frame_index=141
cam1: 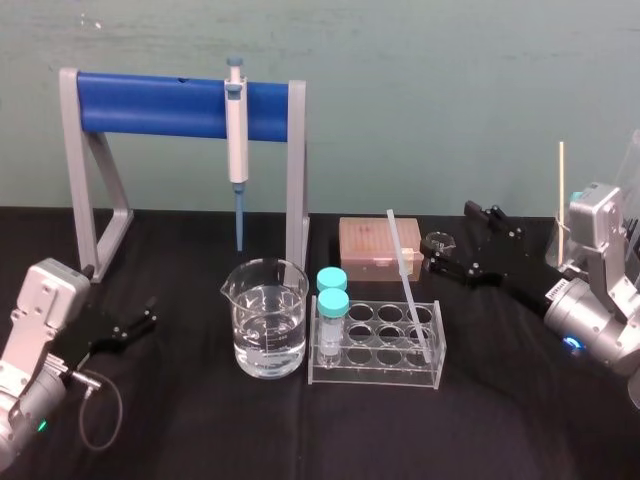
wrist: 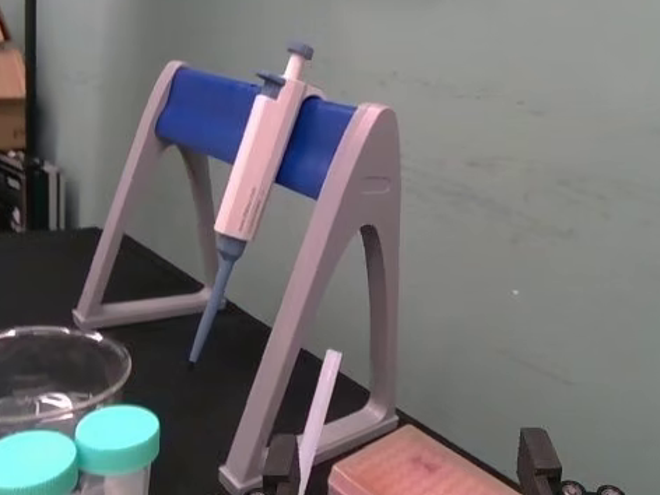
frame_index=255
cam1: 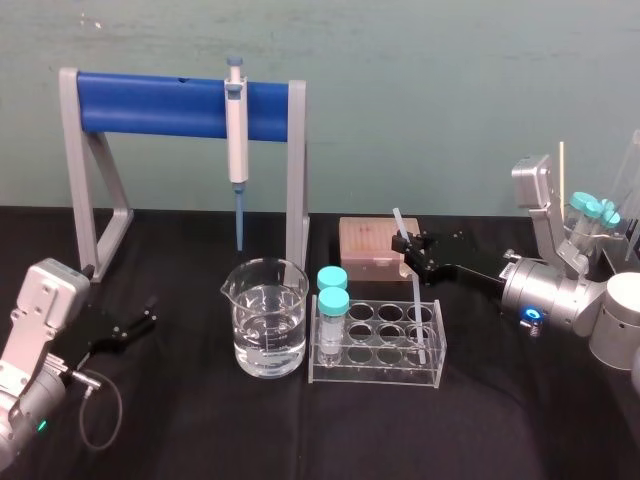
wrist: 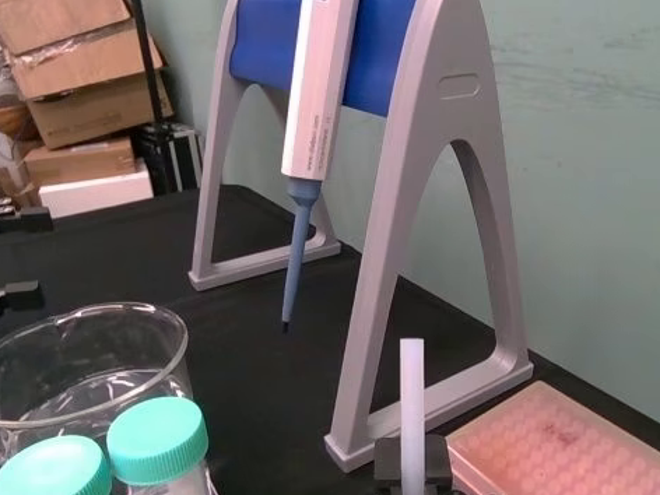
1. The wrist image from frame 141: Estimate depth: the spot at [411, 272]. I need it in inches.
33.0
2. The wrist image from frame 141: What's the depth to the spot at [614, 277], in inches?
24.5
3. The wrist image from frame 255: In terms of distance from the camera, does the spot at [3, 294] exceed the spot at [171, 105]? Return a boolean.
false
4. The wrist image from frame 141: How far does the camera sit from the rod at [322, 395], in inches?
8.8
